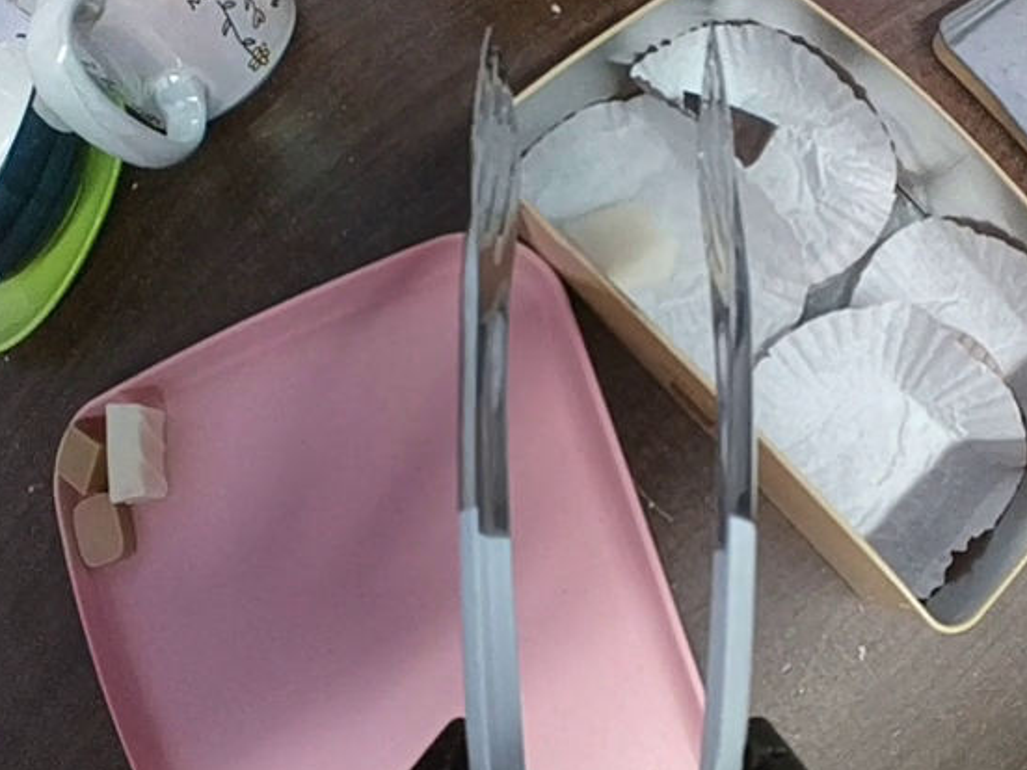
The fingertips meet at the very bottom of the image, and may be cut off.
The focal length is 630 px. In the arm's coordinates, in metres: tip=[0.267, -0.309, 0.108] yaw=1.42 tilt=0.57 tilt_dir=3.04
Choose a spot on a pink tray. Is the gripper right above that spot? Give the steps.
Pink tray: at (276, 631)
Going straight down, the gripper lands at: (615, 641)
Gap right in the image ≈ -0.118 m
Gap up in the image ≈ -0.005 m
Image right, in the arm's axes = (cos(yaw), sin(yaw)) = (cos(1.42), sin(1.42)) = (0.150, 0.989)
Image up, in the arm's axes = (-sin(yaw), cos(yaw)) = (-0.989, 0.150)
Move = gap right × image right + gap up × image up = -0.118 × (0.150, 0.989) + (-0.005) × (-0.989, 0.150) = (-0.013, -0.117) m
Target = tip + move = (0.267, -0.309) + (-0.013, -0.117) = (0.254, -0.426) m
Distance to move = √((-0.013)² + (-0.117)²) = 0.118 m
Lined up (within 0.02 m)? 0.118 ≥ 0.02, so no
